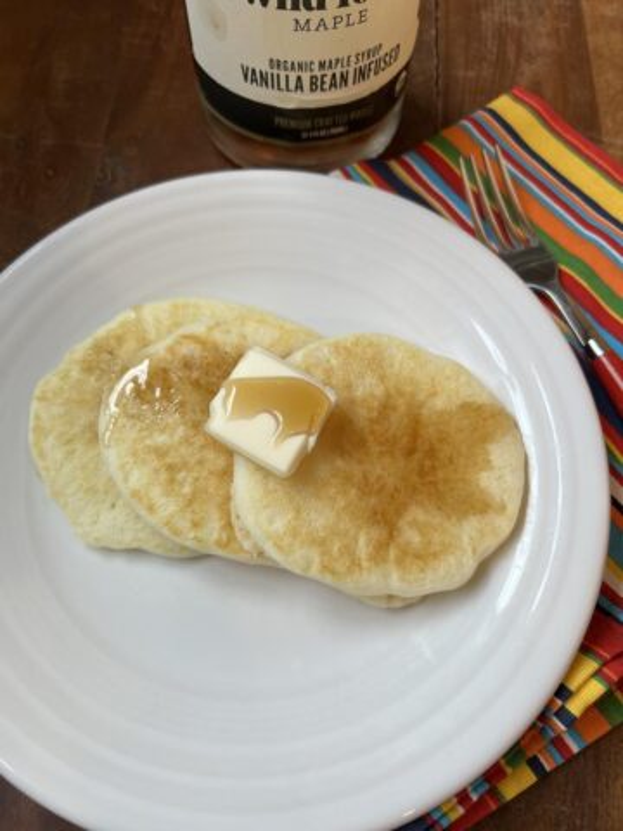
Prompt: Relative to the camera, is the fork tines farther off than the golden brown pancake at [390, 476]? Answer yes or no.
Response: yes

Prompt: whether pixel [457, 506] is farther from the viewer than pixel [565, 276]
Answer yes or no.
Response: no

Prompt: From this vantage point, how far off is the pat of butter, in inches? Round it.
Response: 17 in

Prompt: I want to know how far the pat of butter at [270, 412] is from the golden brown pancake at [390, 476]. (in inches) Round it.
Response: 2 in

